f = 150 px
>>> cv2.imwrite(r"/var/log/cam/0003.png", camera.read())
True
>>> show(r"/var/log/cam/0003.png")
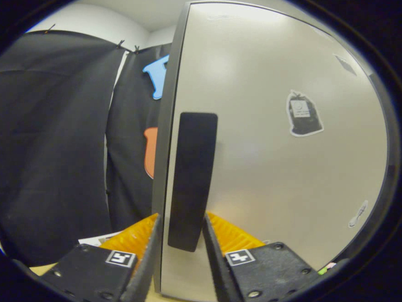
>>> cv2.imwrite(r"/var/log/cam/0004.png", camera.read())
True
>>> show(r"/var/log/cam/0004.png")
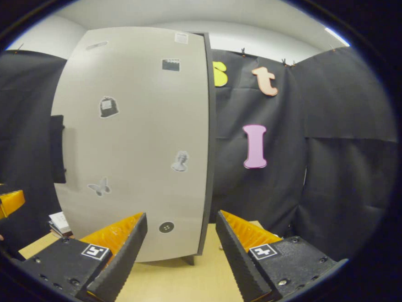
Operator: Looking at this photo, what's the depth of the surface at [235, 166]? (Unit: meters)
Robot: approx. 0.855m
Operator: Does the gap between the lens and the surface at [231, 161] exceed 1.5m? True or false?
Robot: false
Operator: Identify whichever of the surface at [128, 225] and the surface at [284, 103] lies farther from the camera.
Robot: the surface at [284, 103]
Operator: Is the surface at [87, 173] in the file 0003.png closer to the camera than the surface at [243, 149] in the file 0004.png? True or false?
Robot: true
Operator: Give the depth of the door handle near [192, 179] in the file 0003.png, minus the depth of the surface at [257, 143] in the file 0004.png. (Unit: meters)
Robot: -0.754m
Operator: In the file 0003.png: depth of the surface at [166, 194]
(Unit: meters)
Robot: approx. 0.142m
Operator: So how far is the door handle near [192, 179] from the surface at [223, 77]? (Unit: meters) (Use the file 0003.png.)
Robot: approx. 0.110m
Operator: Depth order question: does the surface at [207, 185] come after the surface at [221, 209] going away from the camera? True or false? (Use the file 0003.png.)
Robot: false
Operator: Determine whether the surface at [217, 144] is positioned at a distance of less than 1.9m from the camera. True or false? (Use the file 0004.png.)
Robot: true
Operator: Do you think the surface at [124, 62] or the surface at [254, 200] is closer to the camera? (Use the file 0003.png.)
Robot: the surface at [254, 200]
